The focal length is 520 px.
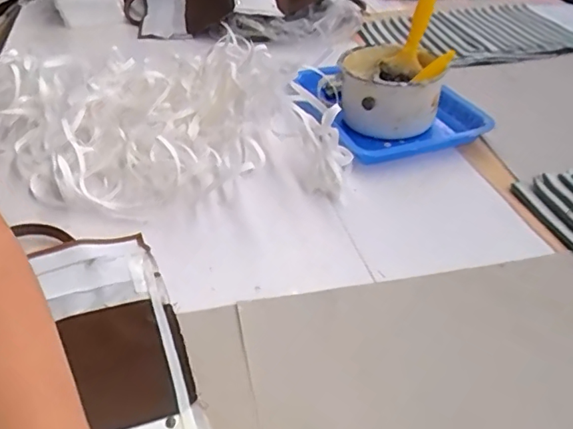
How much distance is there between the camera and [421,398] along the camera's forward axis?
1.359 ft

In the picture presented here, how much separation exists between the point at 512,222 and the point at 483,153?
13.6 cm

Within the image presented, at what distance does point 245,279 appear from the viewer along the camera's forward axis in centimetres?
52.8

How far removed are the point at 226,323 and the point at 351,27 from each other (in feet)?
2.690

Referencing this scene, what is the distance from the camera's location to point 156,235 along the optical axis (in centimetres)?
59.0

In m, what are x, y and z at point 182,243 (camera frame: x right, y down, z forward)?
(-0.115, 0.032, 0.579)

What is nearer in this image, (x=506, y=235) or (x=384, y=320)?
(x=384, y=320)

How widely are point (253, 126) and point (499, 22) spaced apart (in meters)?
0.630

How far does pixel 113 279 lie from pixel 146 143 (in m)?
0.218

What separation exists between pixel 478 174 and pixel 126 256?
0.437 meters

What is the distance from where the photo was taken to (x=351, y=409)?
41.3 centimetres

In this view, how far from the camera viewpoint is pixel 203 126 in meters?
0.706

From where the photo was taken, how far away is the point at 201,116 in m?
0.714

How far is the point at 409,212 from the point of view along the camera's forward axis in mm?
687

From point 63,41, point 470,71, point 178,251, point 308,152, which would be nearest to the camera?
point 178,251

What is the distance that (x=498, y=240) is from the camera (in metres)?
0.606

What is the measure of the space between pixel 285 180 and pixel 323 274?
178 mm

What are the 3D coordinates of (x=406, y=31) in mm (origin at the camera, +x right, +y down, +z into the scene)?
(253, -386, 1105)

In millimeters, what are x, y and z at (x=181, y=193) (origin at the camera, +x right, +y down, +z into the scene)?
(-130, -25, 646)

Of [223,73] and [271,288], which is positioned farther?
[223,73]

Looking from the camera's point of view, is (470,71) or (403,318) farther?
(470,71)

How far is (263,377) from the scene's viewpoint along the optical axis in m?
0.434

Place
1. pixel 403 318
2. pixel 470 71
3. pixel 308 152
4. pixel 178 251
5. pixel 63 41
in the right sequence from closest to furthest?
pixel 403 318
pixel 178 251
pixel 308 152
pixel 470 71
pixel 63 41
